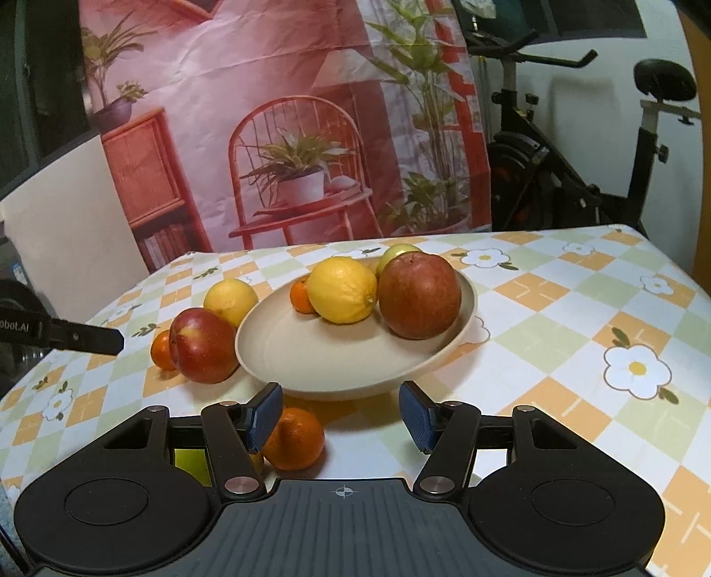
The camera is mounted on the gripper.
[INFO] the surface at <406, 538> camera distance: 44 millimetres.
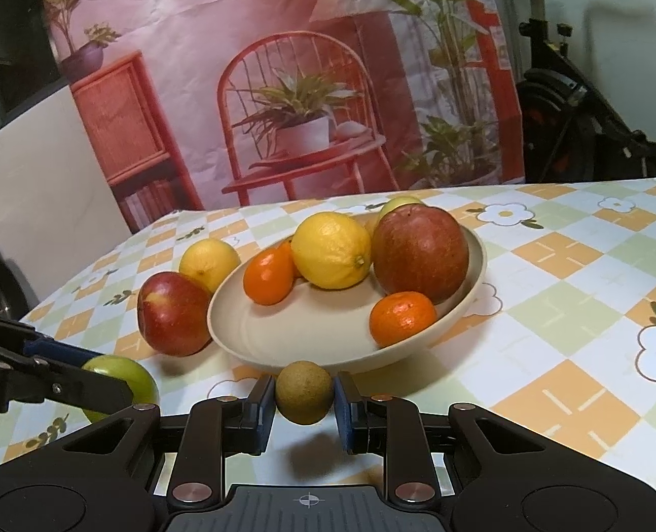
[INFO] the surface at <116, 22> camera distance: 691 millimetres.
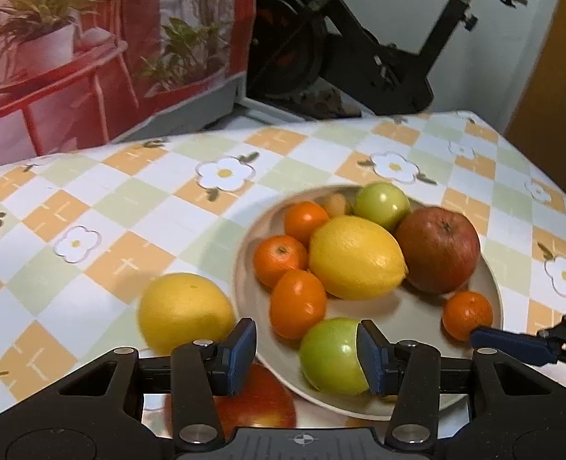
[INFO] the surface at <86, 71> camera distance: 688 millimetres.
